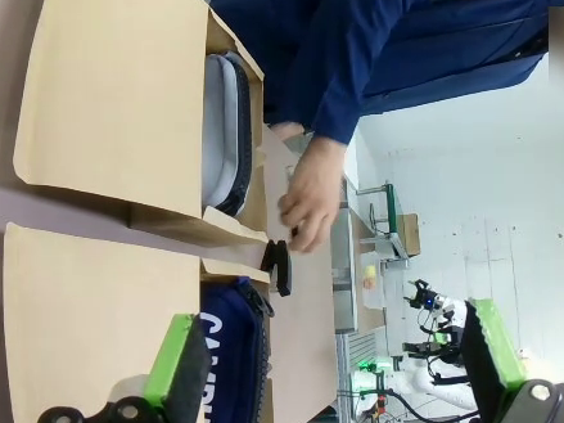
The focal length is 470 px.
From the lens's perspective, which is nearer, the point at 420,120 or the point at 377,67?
the point at 377,67

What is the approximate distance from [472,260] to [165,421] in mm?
3596

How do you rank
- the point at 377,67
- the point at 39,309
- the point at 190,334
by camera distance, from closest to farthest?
the point at 190,334 < the point at 39,309 < the point at 377,67

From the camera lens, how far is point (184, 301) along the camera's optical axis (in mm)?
395

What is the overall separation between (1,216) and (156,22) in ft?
0.725

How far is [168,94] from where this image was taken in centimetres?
40.9

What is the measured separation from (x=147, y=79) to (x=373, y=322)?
2203 millimetres

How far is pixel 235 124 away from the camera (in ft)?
1.828

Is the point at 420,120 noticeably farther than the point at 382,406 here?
Yes

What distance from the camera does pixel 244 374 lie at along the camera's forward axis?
0.464m

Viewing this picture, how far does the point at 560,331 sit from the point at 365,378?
1878mm

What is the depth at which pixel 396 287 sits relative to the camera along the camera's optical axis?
3.208 meters

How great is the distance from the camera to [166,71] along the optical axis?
1.340ft

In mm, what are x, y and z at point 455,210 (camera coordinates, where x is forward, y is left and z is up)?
(3502, -1367, 3)

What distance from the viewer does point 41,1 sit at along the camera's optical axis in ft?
1.132

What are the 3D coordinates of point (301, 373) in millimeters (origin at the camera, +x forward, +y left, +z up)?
(922, -35, -334)

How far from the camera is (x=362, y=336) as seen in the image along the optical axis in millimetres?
2334

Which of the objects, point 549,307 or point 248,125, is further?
point 549,307

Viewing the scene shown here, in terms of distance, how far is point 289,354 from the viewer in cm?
87.0

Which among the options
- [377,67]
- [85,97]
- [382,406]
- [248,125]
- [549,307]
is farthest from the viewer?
[549,307]

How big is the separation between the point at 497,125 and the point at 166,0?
336.2cm

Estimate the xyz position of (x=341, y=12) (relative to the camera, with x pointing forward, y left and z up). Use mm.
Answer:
(626, -82, 288)

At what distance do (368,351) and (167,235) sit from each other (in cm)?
214.5
